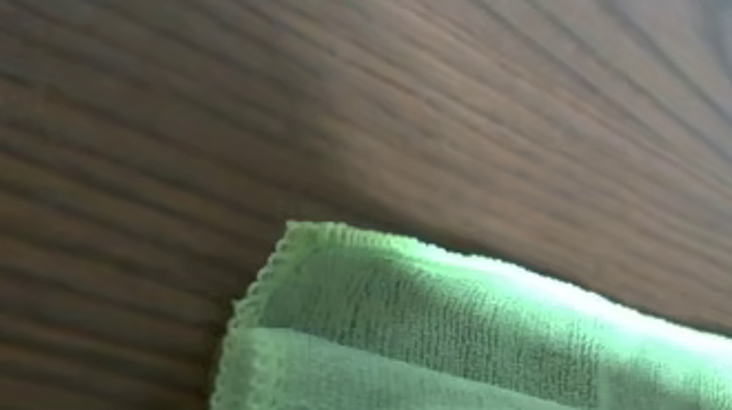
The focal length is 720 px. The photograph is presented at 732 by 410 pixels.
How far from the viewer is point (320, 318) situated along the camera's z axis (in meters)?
0.130

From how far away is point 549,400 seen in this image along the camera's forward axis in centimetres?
15.8

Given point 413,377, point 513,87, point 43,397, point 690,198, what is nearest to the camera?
point 43,397

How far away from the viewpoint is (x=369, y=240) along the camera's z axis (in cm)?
14.1

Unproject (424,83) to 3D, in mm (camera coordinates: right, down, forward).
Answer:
(13, -27, 163)

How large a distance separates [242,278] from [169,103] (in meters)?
0.033

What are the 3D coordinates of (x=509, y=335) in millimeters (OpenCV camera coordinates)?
(31, 29, 155)

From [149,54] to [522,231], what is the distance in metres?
0.094

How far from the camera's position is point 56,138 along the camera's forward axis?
11.2cm

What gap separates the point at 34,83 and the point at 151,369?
48 millimetres

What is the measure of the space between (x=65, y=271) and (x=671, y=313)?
0.164m

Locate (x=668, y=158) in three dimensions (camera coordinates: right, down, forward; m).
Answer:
(0.090, -0.013, 0.218)

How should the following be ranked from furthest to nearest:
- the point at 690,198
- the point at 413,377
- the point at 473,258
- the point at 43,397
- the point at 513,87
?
1. the point at 690,198
2. the point at 513,87
3. the point at 473,258
4. the point at 413,377
5. the point at 43,397

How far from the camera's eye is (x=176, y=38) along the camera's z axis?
0.422ft

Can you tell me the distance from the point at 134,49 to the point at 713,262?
0.181 meters

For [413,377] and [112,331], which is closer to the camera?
[112,331]

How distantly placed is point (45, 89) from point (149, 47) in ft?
0.065

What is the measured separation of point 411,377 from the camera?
13.4 cm

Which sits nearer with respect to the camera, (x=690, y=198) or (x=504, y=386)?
(x=504, y=386)

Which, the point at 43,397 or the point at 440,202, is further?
the point at 440,202

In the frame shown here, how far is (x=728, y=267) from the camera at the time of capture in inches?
8.94

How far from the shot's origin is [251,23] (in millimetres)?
139

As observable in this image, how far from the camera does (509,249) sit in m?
0.168
